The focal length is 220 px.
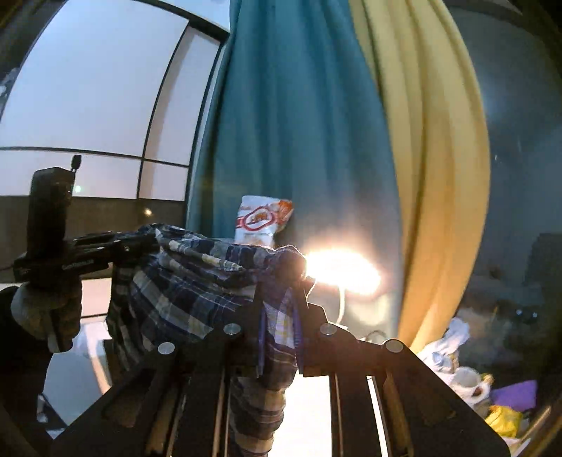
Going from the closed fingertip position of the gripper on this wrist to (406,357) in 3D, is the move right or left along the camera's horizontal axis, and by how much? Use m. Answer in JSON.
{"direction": "right", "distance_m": 0.041}

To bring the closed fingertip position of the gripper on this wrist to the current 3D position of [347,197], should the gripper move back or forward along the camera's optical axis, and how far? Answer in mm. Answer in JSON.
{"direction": "forward", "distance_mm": 360}

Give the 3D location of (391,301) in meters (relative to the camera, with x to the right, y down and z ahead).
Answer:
(0.266, 0.167, 0.440)

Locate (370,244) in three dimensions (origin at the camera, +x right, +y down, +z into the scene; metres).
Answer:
(0.205, 0.032, 0.451)

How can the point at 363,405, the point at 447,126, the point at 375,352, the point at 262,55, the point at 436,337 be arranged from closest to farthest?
1. the point at 363,405
2. the point at 375,352
3. the point at 447,126
4. the point at 436,337
5. the point at 262,55

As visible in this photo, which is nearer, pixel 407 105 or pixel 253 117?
pixel 407 105

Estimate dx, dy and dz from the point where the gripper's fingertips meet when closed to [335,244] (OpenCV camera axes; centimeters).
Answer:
(14.1, -0.2, 39.2)

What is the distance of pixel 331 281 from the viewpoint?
54.7cm

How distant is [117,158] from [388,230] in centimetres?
77.5

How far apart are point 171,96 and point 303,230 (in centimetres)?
63.2

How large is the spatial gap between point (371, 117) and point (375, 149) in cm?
7.1

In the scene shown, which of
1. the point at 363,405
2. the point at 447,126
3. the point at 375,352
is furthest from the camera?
the point at 447,126

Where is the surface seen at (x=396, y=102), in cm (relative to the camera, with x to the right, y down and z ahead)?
(26.2, -28.3, 36.4)

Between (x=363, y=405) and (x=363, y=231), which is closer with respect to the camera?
(x=363, y=405)

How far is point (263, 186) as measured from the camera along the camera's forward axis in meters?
0.722

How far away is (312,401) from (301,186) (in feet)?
1.765

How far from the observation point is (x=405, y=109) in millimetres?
362

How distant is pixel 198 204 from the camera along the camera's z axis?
74.6 cm

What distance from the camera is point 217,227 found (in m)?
0.819

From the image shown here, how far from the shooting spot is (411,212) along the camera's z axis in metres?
0.441

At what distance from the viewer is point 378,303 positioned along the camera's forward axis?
462mm

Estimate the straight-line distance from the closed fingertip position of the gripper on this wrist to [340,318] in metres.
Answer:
0.500

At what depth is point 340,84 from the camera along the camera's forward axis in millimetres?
463

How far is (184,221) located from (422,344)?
88.6cm

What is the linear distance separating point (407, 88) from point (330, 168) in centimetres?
29.7

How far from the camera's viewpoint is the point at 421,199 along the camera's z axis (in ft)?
1.372

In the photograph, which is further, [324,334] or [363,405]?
[324,334]
